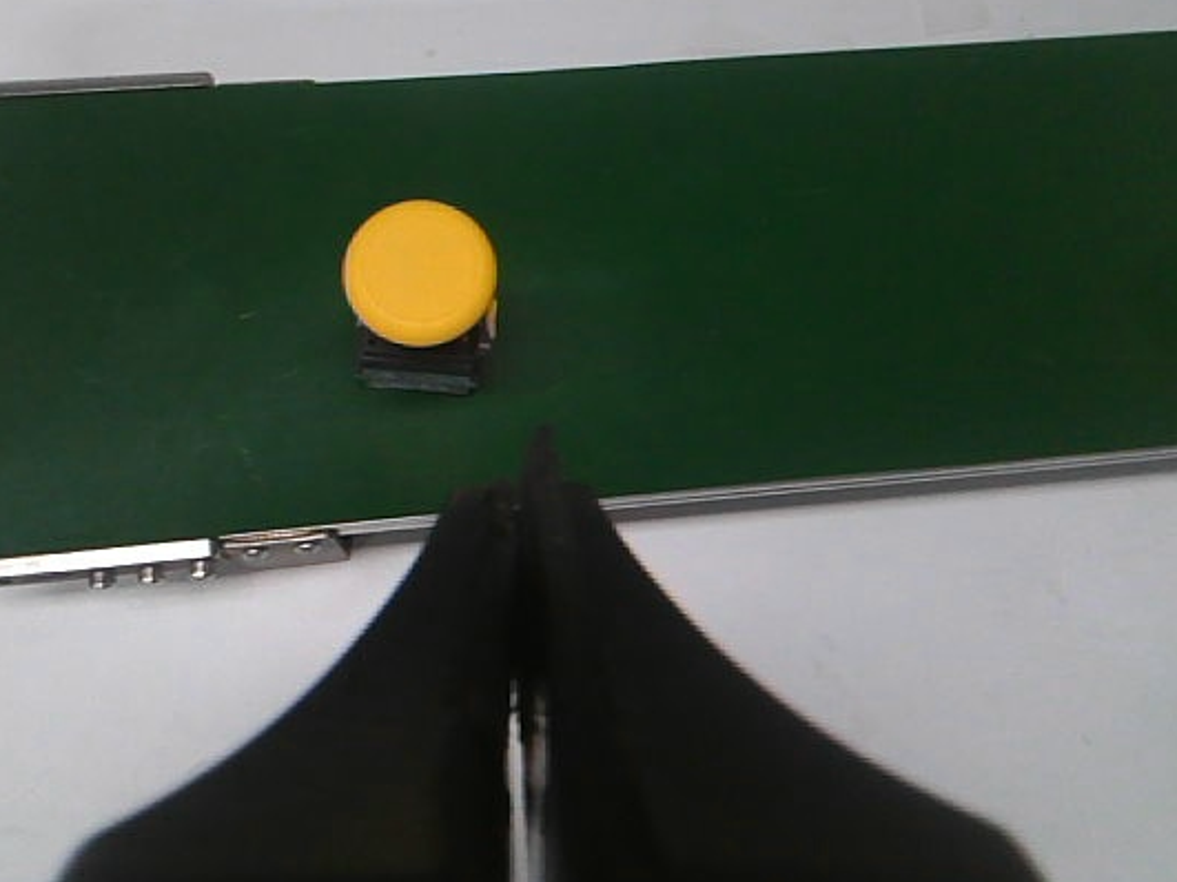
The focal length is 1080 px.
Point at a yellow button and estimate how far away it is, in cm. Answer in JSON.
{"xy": [417, 264], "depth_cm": 29.0}
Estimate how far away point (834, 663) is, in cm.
38.7
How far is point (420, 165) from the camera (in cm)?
36.0
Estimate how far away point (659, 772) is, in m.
0.063
